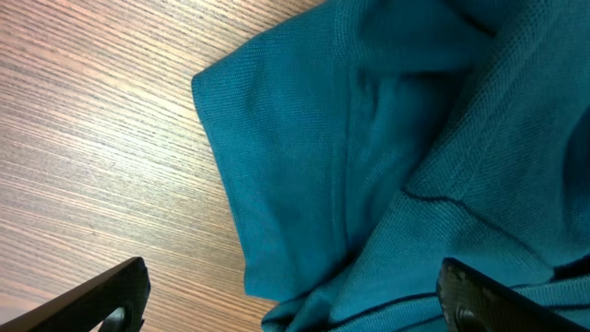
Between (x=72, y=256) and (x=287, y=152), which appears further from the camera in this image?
(x=72, y=256)

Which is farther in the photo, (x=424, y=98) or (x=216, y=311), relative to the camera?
(x=216, y=311)

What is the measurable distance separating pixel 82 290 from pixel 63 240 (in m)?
0.180

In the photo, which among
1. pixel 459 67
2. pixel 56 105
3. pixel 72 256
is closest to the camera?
pixel 459 67

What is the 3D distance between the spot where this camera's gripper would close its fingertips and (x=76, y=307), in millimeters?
56

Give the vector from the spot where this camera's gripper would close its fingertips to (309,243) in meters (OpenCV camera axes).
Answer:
(0.010, 0.015, 0.096)

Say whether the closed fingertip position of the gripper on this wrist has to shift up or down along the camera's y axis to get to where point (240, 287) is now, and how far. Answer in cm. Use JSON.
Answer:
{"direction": "down", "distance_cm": 5.6}

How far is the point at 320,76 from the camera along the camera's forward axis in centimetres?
13.4

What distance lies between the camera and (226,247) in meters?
0.201

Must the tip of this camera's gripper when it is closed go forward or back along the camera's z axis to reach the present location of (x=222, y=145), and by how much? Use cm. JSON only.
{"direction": "forward", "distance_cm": 6.0}

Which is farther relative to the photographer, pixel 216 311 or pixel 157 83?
pixel 216 311

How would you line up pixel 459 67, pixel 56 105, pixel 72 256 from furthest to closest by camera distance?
pixel 72 256 > pixel 56 105 > pixel 459 67

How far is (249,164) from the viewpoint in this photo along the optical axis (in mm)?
164

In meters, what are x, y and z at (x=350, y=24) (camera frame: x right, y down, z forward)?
(0.022, -0.056, 0.118)

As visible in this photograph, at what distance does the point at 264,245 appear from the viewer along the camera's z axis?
195mm

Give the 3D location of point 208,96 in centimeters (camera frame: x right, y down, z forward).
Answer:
(-4.0, -3.2, 13.7)

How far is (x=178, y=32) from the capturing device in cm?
13.6

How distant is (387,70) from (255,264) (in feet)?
0.481

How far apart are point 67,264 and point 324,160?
0.687 ft

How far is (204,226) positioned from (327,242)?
0.262 feet

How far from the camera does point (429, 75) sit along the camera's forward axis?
5.38 inches

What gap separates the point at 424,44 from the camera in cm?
12.8

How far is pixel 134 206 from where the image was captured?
0.618 feet

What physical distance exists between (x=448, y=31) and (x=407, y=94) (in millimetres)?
30

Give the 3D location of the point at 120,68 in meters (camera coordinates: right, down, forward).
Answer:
(-0.086, -0.048, 0.146)

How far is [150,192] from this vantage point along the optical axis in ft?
0.598

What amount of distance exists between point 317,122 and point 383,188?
52 mm
